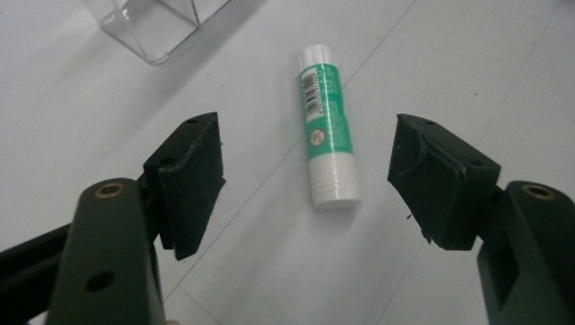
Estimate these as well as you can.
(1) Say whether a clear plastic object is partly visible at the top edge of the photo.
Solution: Yes, part of a clear plastic object is visible at the top left.
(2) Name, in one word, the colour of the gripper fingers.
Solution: Black
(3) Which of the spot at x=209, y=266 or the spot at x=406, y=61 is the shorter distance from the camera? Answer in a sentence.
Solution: The spot at x=209, y=266 is in front.
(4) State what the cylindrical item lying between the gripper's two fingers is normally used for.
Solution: Sticking paper together
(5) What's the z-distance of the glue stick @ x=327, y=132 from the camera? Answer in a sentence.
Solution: I'd estimate 0.158 m.
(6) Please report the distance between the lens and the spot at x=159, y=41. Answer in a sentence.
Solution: That's 0.196 m.
